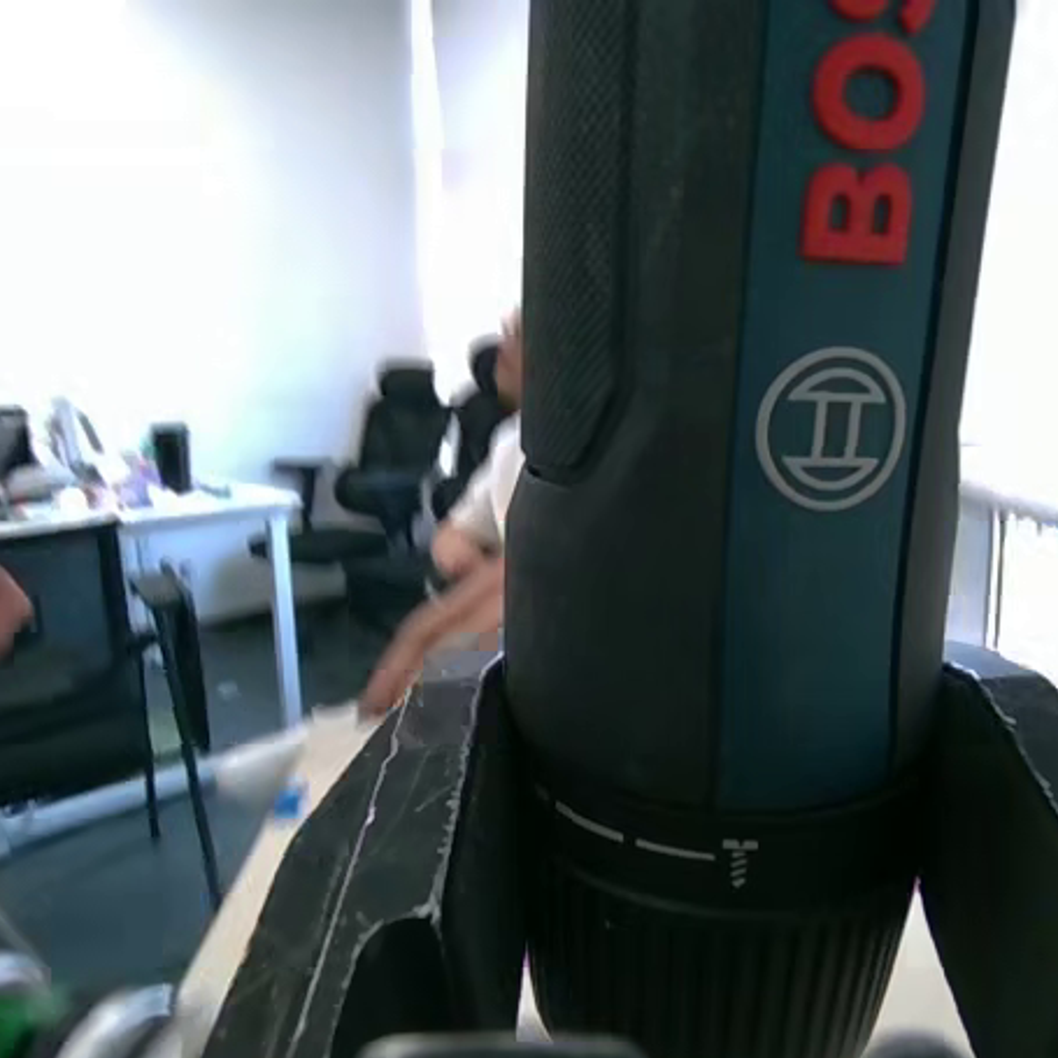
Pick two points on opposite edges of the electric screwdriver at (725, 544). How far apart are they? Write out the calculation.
True size ~ 3.5 cm
Opposite edges: (508, 534), (949, 555)
Size in the image = sqrt((949 - 508)**2 + (555 - 534)**2) = 441 px
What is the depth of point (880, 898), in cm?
7.8
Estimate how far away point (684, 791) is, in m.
0.07
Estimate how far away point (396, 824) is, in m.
0.06
